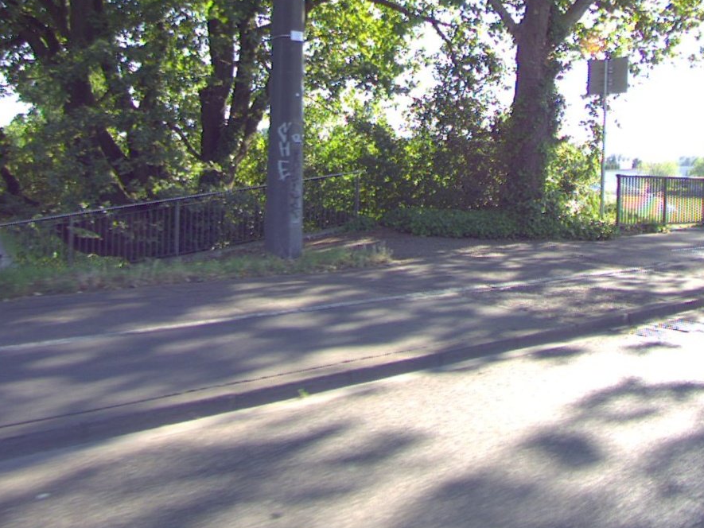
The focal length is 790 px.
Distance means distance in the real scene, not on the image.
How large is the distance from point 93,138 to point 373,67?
5.86 meters

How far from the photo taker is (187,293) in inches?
303

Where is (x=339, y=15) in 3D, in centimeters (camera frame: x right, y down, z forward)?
(-34, -670, 2164)

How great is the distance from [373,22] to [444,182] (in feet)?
19.7

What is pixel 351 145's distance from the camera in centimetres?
1975

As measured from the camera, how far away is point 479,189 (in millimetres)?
16888

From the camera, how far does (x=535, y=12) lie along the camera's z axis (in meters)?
14.5

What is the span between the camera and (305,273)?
368 inches

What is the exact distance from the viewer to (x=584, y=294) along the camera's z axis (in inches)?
358

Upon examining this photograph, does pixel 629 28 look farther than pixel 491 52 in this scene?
Yes

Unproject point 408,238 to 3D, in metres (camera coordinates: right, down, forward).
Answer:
(0.96, -0.44, 13.65)

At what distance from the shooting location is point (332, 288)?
331 inches

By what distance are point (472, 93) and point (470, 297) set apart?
13363 millimetres

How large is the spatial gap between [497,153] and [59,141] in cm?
930

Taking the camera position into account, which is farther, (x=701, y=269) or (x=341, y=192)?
(x=341, y=192)

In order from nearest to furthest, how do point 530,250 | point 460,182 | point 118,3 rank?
1. point 530,250
2. point 118,3
3. point 460,182

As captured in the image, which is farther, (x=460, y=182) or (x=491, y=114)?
(x=491, y=114)

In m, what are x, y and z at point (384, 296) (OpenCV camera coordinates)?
(0.32, 0.31, 8.17)

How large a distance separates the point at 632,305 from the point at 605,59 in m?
10.1

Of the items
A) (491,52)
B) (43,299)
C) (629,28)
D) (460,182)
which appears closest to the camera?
(43,299)

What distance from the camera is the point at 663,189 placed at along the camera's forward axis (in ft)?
60.2

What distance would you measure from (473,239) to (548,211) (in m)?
2.09

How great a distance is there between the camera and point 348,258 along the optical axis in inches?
404
